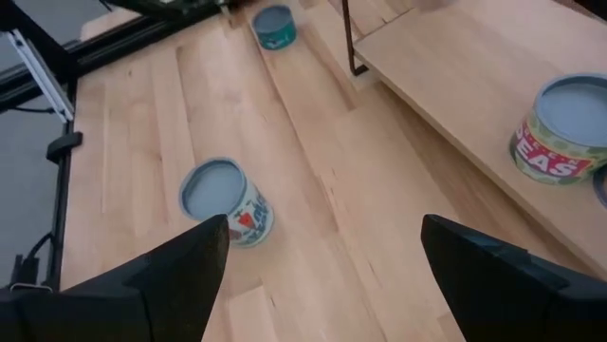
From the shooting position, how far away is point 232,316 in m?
0.302

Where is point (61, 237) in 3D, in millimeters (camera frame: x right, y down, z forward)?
(-316, 84, 401)

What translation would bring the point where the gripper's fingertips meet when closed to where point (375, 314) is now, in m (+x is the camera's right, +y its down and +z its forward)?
(0.055, 0.108, 0.166)

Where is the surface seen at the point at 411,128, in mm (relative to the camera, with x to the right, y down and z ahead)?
(126, -52, 356)

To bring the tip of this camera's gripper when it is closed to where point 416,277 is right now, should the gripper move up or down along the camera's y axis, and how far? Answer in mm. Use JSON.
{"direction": "down", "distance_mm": 77}

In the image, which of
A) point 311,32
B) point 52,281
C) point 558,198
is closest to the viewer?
point 558,198

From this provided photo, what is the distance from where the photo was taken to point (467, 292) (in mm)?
84

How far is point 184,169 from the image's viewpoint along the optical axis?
406 millimetres

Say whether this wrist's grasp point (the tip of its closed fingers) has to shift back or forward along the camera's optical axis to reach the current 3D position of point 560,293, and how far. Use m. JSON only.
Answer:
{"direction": "back", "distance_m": 0.052}

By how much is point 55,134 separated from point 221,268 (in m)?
0.568

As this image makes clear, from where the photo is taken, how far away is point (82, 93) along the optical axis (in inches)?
21.44

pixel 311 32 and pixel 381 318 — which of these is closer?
pixel 381 318

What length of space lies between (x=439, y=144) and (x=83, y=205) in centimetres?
46.2

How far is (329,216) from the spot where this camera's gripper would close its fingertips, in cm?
22.2

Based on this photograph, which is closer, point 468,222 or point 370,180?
point 468,222

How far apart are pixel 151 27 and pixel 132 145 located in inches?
10.07

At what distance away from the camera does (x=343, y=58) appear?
0.435 metres

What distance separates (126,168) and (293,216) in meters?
0.261

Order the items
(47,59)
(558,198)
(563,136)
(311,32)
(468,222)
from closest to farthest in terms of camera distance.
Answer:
(563,136) → (558,198) → (468,222) → (311,32) → (47,59)

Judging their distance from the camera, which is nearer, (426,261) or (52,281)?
(426,261)

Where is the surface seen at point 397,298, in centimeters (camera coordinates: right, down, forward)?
(8.6, 11.2, 27.7)

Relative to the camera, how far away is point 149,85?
511 mm

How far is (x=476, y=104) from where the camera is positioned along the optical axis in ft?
0.989

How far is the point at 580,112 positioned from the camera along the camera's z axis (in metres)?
0.220

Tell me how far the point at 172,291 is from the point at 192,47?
549mm

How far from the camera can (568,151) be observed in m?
0.213

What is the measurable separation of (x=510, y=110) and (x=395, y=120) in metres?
0.115
